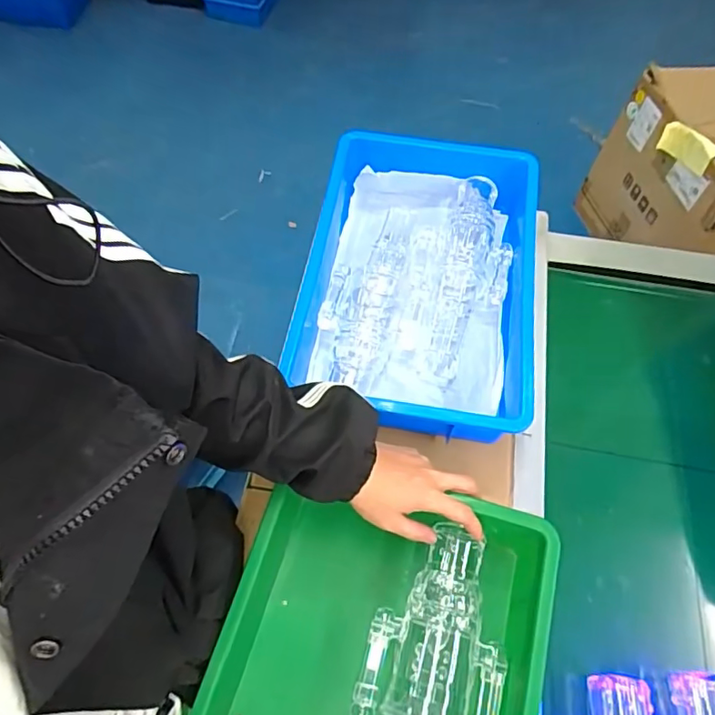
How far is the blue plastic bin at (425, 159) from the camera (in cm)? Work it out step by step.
Edges: (411, 136), (411, 431)
Actual span: about 38.1 cm
Span in pixels = 431 - 136 = 295 px
Focal length: about 540 px
Depth = focal length * actual span / span in pixels = 540 * 38.1 / 295 = 69.7 cm
